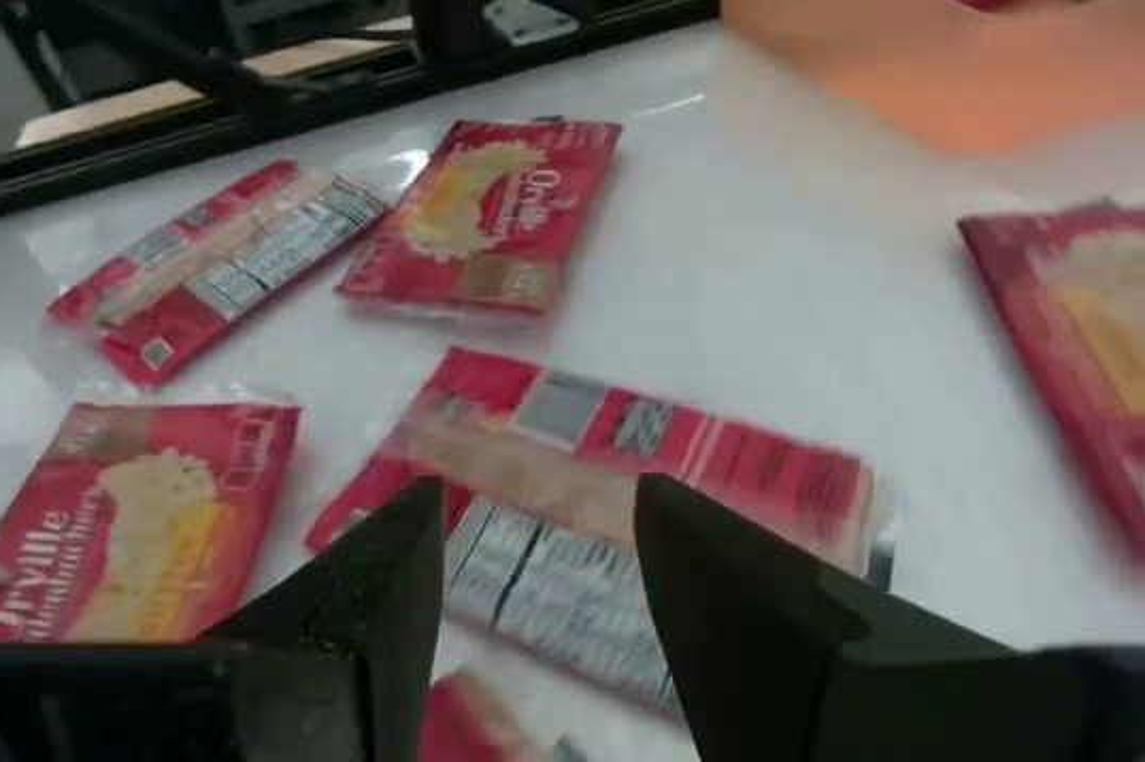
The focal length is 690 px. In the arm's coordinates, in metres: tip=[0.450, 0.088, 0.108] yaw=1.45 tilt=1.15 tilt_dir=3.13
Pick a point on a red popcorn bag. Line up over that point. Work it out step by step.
Red popcorn bag: at (115, 558)
Spot straight below the gripper: (599, 725)
Error right in the picture ≈ -0.155 m
Error up in the picture ≈ 0.055 m
Picture right, in the arm's axes = (cos(yaw), sin(yaw)) = (cos(1.45), sin(1.45)) = (0.121, 0.993)
Picture up, in the arm's axes = (-sin(yaw), cos(yaw)) = (-0.993, 0.121)
Move = error right × picture right + error up × picture up = -0.155 × (0.121, 0.993) + 0.055 × (-0.993, 0.121) = (-0.073, -0.147) m
New position = tip + move = (0.450, 0.088) + (-0.073, -0.147) = (0.377, -0.059) m
Distance to move = √((-0.073)² + (-0.147)²) = 0.164 m
Lined up already (within 0.02 m)? 0.164 ≥ 0.02, so no
